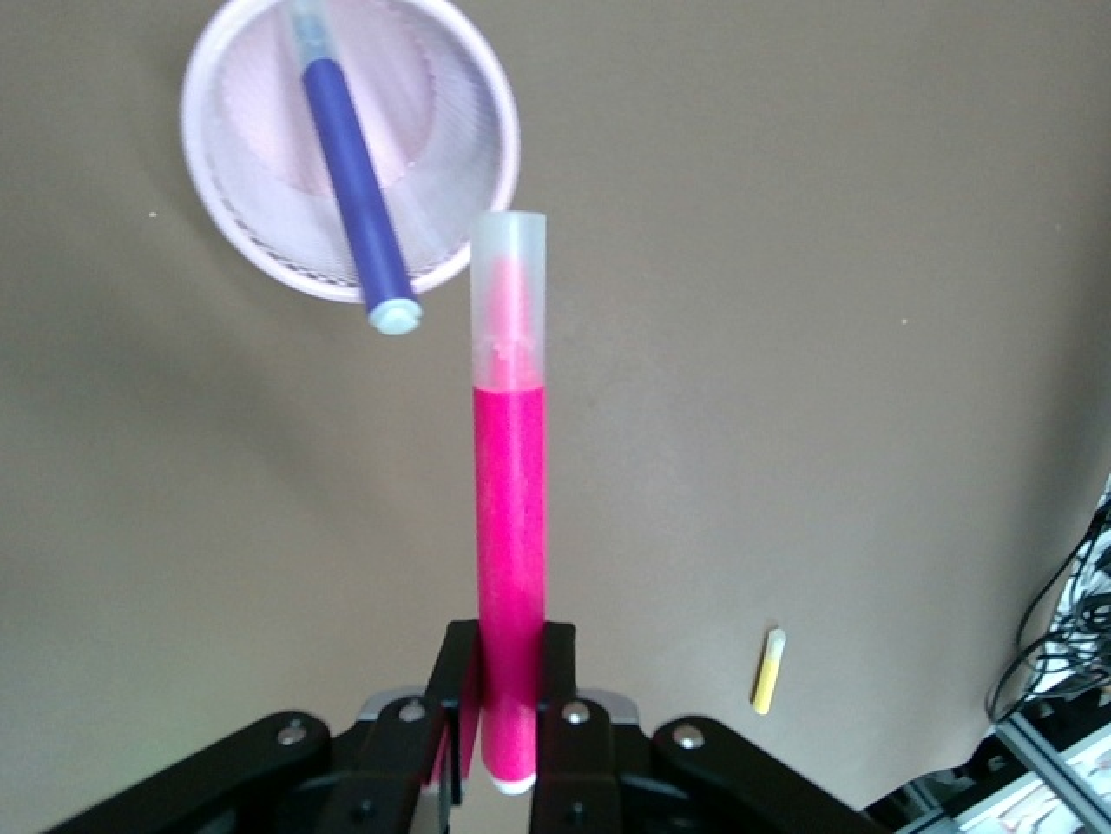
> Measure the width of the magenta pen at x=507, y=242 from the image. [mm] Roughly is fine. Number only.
14
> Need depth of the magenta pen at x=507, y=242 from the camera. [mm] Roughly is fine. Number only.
124
